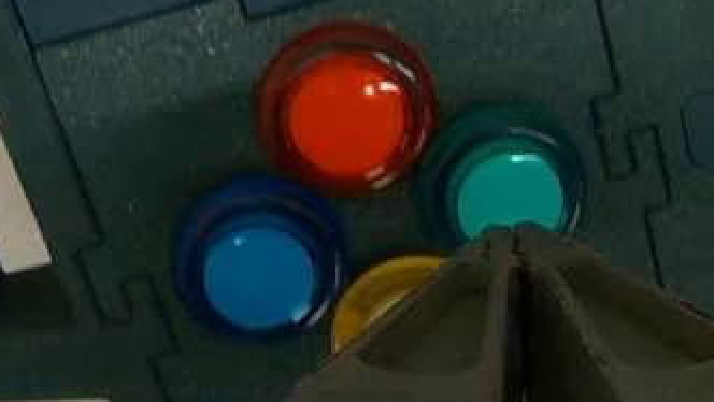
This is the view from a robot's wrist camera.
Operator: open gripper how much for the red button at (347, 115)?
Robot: around 0.032 metres
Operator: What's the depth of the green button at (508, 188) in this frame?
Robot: around 0.170 metres
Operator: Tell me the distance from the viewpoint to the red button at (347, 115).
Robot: around 0.162 metres
